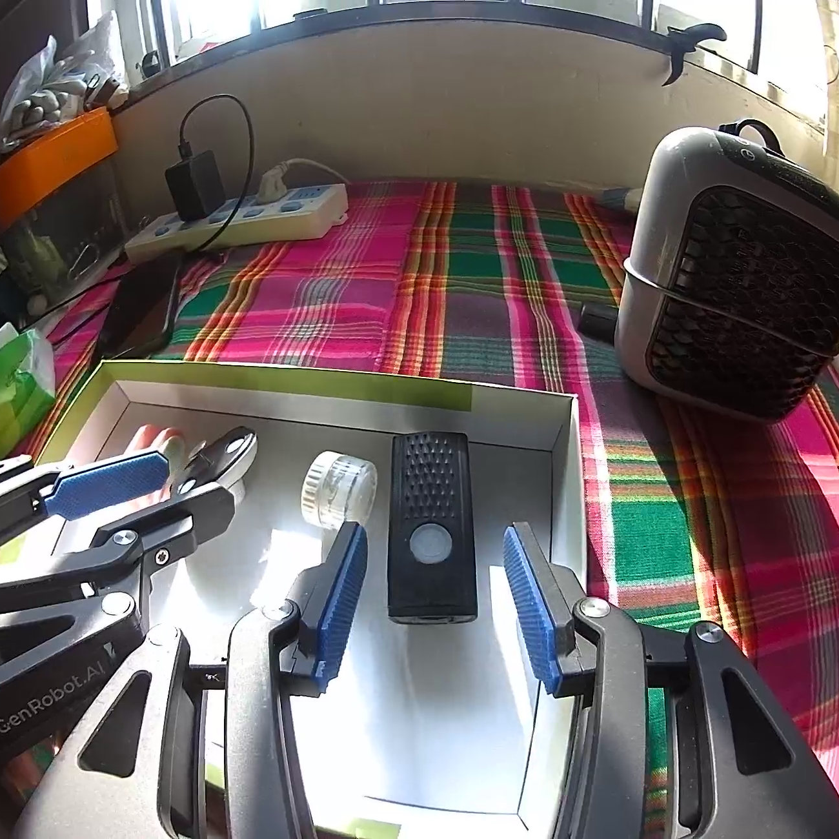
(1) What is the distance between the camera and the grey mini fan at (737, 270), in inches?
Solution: 4.4
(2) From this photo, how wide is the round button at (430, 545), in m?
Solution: 0.013
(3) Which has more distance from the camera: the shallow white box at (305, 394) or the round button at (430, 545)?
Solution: shallow white box
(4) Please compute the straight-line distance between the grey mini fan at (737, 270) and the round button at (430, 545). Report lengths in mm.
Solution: 154
